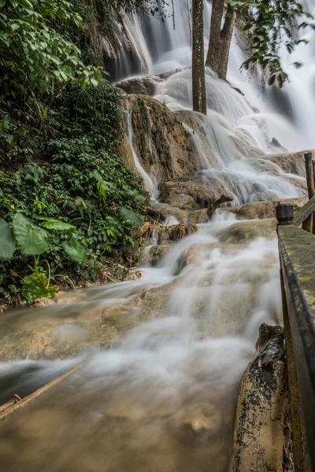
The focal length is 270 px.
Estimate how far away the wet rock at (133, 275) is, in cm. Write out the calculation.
Edges: (123, 278), (142, 275)
True size ≈ 34.6 cm
Apparent size = sqrt((142 - 123)^2 + (278 - 275)^2) = 19 px
Depth = focal length * true size / apparent size = 270 * 34.6 / 19 = 491.7 cm
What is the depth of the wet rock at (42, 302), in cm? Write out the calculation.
Edges: (34, 302), (53, 301)
True size ≈ 27.0 cm
Apparent size = sqrt((53 - 34)^2 + (302 - 301)^2) = 19 px
Depth = focal length * true size / apparent size = 270 * 27.0 / 19 = 383.7 cm
